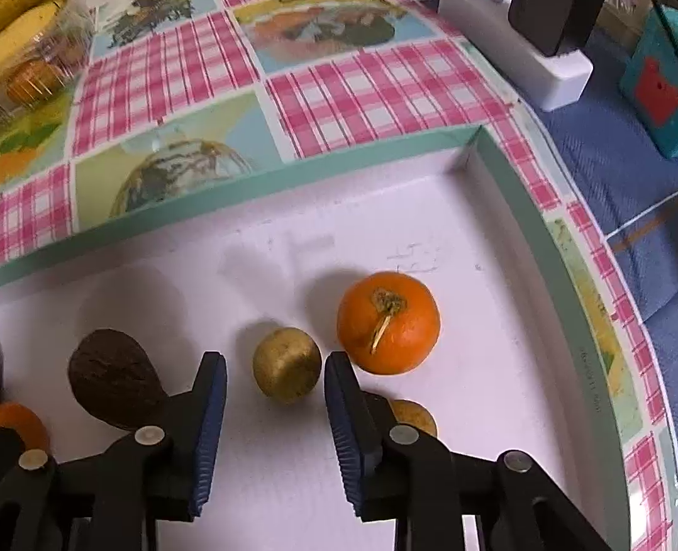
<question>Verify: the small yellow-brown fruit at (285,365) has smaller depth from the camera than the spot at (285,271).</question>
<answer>yes</answer>
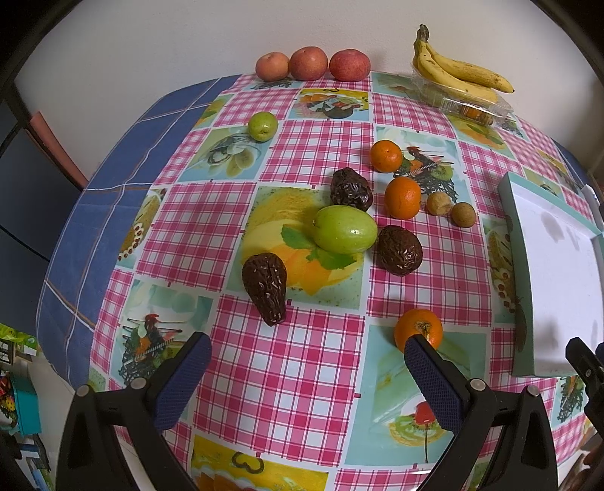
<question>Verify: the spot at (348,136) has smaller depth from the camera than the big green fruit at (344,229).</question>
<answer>no</answer>
